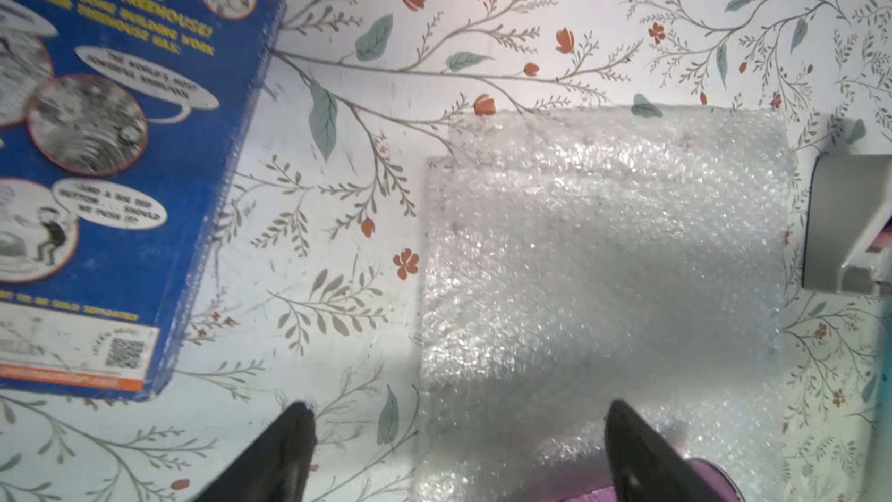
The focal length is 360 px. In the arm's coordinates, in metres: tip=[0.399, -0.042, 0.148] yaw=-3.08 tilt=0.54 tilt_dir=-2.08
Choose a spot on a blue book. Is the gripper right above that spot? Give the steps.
Blue book: pixel (83, 146)
Where the gripper would land: (391, 301)
Offset right in the image ≈ -0.130 m
Offset up in the image ≈ 0.078 m
Image right, in the arm's axes = (cos(yaw), sin(yaw)) = (cos(-3.08), sin(-3.08)) = (-0.998, -0.062)
Image up, in the arm's axes = (-sin(yaw), cos(yaw)) = (0.062, -0.998)
Move = offset right × image right + offset up × image up = -0.130 × (-0.998, -0.062) + 0.078 × (0.062, -0.998) = (0.135, -0.070) m
Target = tip + move = (0.399, -0.042) + (0.135, -0.070) = (0.534, -0.112) m
Length of the move = √(0.135² + (-0.070)²) = 0.152 m
Lined up (within 0.02 m)? 0.152 ≥ 0.02, so no
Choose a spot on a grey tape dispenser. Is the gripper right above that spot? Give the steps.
Grey tape dispenser: pixel (856, 224)
Where the gripper would land: (391, 301)
Offset right in the image ≈ 0.386 m
Offset up in the image ≈ 0.037 m
Image right, in the arm's axes = (cos(yaw), sin(yaw)) = (cos(-3.08), sin(-3.08)) = (-0.998, -0.062)
Image up, in the arm's axes = (-sin(yaw), cos(yaw)) = (0.062, -0.998)
Move = offset right × image right + offset up × image up = 0.386 × (-0.998, -0.062) + 0.037 × (0.062, -0.998) = (-0.383, -0.061) m
Target = tip + move = (0.399, -0.042) + (-0.383, -0.061) = (0.016, -0.103) m
Length of the move = √((-0.383)² + (-0.061)²) = 0.388 m
Lined up (within 0.02 m)? 0.388 ≥ 0.02, so no
